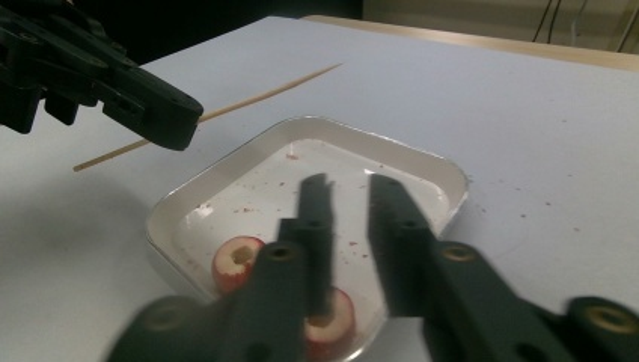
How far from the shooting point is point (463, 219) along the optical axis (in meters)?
0.188

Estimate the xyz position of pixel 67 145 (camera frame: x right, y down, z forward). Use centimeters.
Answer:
(-24.1, -3.3, 31.0)

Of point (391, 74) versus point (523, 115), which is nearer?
point (523, 115)

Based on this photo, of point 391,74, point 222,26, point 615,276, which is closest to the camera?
point 615,276

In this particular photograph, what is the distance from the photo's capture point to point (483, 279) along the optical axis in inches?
2.41

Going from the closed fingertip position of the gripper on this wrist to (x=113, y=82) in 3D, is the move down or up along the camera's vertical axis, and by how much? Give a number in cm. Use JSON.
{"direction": "up", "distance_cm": 5.0}

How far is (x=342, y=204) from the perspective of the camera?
20.3 centimetres

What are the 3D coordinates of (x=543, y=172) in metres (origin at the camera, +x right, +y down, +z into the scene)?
(0.144, -0.005, 0.209)

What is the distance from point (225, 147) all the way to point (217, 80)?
0.489 ft

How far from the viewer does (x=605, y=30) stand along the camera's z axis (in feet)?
3.647

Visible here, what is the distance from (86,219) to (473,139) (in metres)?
0.283

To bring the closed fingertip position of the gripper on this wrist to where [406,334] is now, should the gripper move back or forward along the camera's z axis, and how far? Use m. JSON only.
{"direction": "forward", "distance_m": 0.030}

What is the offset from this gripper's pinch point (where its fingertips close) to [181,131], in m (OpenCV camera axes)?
(-0.072, -0.029, 0.037)

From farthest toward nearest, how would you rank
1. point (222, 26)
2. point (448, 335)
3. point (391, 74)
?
point (222, 26), point (391, 74), point (448, 335)

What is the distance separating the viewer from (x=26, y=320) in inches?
6.72

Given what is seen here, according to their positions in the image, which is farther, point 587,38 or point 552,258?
point 587,38

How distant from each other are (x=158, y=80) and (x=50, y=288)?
0.137m

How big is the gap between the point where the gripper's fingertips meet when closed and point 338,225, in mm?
81

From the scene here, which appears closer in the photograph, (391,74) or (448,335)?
(448,335)

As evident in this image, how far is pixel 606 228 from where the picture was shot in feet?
0.564

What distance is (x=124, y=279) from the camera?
18.2 centimetres

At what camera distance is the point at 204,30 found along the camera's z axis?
105.3cm

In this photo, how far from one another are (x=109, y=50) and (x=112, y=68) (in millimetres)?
20

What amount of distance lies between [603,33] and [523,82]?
1207mm

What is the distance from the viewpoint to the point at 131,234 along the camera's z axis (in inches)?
8.24

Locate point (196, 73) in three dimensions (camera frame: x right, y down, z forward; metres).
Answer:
(-0.154, -0.135, 0.412)

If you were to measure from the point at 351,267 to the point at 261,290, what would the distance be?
11.6 cm
